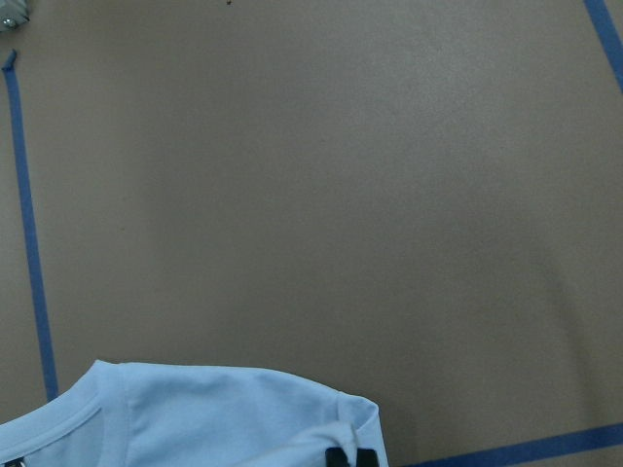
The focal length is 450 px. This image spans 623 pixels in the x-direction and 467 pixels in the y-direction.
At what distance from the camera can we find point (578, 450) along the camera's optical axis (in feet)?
0.76

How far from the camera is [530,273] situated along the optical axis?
0.824 feet

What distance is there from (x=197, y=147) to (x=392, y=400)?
20.7 centimetres

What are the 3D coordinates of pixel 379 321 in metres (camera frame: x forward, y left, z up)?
(0.265, -0.039, -0.053)

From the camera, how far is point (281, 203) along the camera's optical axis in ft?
0.95

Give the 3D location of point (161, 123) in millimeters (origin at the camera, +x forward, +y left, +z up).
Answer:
(321, 108, 78)

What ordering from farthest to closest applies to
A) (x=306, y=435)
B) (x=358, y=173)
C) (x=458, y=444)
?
(x=358, y=173)
(x=458, y=444)
(x=306, y=435)

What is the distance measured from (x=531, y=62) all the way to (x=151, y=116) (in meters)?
0.25

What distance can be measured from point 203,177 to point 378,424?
0.19m

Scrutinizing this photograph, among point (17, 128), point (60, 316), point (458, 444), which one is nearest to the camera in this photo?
point (458, 444)

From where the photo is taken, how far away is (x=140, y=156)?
32.0cm

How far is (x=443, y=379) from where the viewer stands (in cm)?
25.2

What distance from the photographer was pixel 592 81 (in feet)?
0.85

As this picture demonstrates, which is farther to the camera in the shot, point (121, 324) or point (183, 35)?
point (183, 35)

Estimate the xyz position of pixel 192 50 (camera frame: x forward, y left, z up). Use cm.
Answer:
(32.4, 8.7, 13.1)

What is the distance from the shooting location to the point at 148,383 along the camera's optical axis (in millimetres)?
289

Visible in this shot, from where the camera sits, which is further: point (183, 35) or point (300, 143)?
point (183, 35)

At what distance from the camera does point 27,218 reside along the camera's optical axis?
33.4cm

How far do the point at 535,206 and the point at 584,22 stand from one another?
4.56 inches

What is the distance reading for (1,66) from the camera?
362 millimetres

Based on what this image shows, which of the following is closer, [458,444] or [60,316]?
[458,444]

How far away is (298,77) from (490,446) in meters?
0.25

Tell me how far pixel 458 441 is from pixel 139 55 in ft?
1.09
